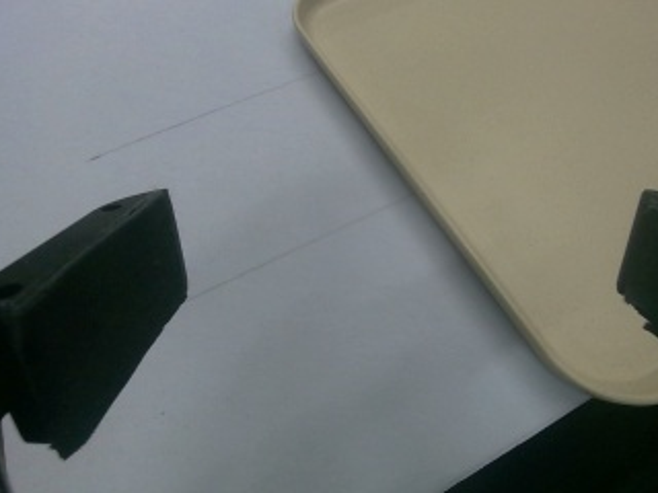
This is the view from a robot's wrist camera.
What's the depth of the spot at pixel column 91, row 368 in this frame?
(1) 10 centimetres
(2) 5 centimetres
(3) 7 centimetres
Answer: (3) 7 centimetres
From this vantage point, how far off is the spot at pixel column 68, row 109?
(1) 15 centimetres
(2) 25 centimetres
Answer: (2) 25 centimetres
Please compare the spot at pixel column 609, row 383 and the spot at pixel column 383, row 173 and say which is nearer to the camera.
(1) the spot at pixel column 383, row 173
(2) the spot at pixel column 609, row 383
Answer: (2) the spot at pixel column 609, row 383
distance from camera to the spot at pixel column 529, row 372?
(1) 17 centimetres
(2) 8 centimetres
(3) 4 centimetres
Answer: (1) 17 centimetres
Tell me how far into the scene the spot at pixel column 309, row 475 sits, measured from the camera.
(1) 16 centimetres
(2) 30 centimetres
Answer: (1) 16 centimetres
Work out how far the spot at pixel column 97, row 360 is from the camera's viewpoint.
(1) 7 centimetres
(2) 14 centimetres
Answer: (1) 7 centimetres
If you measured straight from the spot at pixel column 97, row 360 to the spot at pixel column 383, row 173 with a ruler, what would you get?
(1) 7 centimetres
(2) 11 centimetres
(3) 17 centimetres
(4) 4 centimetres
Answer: (3) 17 centimetres
